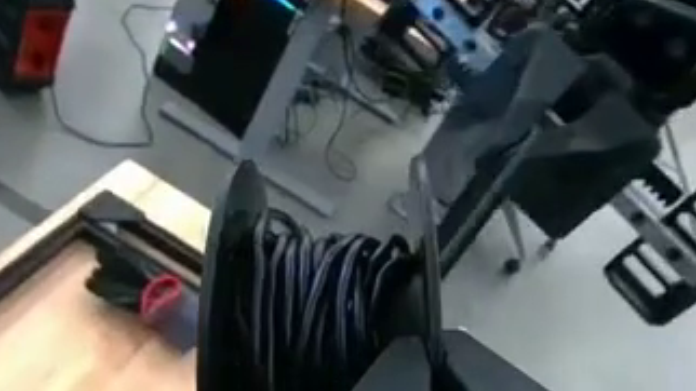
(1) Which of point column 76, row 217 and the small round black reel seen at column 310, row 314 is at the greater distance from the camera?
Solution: point column 76, row 217
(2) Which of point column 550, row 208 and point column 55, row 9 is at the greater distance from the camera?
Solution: point column 55, row 9
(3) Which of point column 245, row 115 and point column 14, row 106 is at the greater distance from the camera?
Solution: point column 245, row 115
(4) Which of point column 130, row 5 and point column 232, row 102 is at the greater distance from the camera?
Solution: point column 130, row 5
